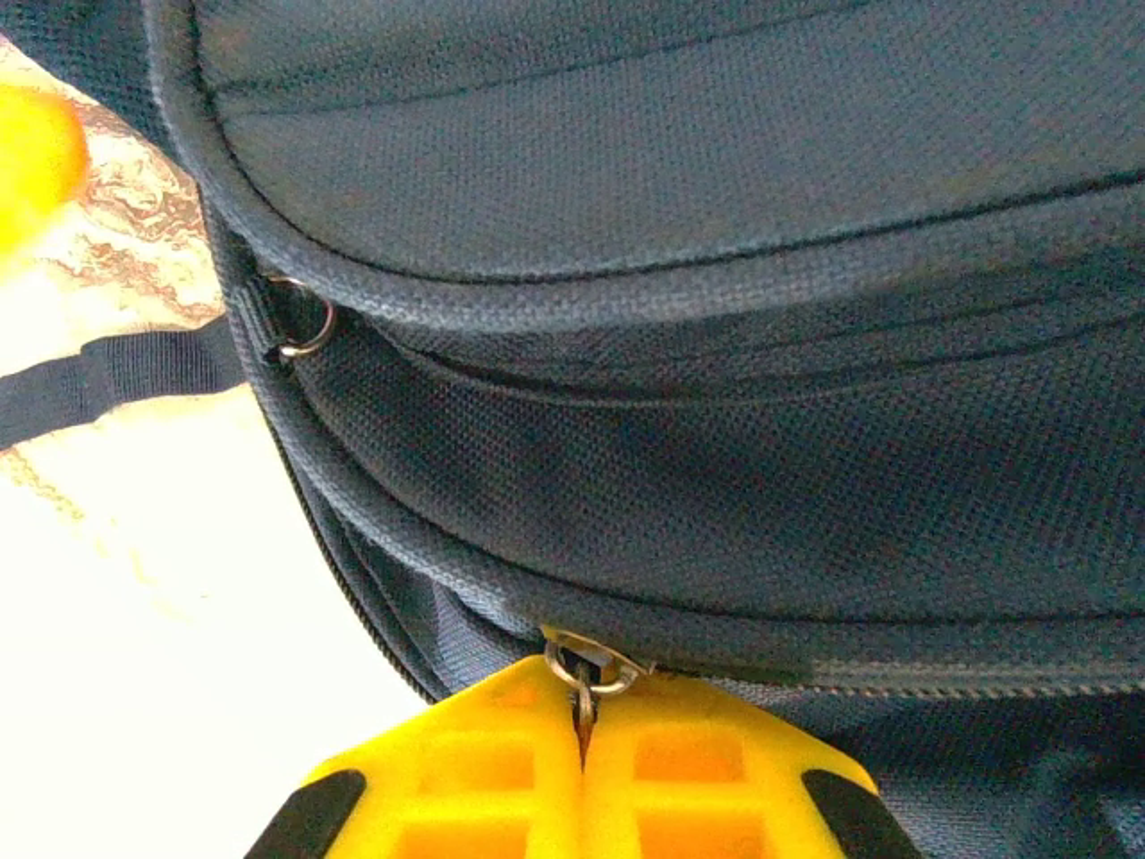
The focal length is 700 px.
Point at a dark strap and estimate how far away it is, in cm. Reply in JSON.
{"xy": [54, 394], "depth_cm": 23.5}
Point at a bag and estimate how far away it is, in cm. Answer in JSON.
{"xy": [777, 473], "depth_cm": 7.8}
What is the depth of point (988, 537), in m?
0.072
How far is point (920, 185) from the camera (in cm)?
6.5
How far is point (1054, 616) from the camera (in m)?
0.068
